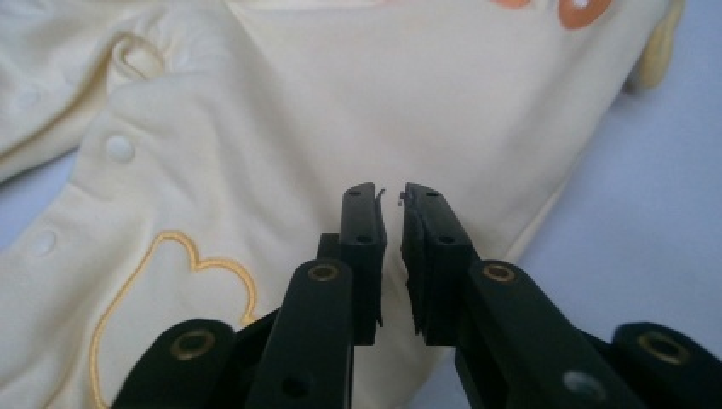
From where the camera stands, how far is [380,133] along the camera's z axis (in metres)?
0.164

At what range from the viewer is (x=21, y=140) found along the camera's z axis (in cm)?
19.2

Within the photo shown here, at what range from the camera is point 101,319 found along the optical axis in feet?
0.499

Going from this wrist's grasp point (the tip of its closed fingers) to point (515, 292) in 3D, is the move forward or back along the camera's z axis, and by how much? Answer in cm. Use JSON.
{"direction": "back", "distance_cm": 4.7}

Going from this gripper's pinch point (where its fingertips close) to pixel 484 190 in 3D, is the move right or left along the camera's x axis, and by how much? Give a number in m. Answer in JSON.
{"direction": "right", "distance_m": 0.038}

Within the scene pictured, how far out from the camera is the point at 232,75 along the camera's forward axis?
0.174 meters

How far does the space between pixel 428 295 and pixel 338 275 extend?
0.021m

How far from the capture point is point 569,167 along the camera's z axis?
0.444 ft

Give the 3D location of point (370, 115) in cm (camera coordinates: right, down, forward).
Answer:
(0.4, -4.0, 16.7)

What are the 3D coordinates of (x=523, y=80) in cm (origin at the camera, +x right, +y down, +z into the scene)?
(6.9, -5.2, 15.6)

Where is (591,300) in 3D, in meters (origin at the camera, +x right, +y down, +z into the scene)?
(0.082, 0.034, 0.130)

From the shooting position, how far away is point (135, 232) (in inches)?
6.50

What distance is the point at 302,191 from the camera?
15.7 cm

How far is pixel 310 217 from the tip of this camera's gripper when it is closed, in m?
0.049

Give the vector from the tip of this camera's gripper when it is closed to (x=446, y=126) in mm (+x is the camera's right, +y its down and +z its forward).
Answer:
(28, -39, 45)

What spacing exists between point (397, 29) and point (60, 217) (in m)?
0.182

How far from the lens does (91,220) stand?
16.9cm

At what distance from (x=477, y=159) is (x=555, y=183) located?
0.029 meters

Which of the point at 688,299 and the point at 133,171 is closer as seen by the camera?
the point at 688,299

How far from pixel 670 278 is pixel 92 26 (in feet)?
0.947

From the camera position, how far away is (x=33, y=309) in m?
0.154

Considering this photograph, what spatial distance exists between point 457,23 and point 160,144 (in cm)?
14.9

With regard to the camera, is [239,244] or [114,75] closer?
[239,244]

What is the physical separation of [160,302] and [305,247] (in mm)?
61
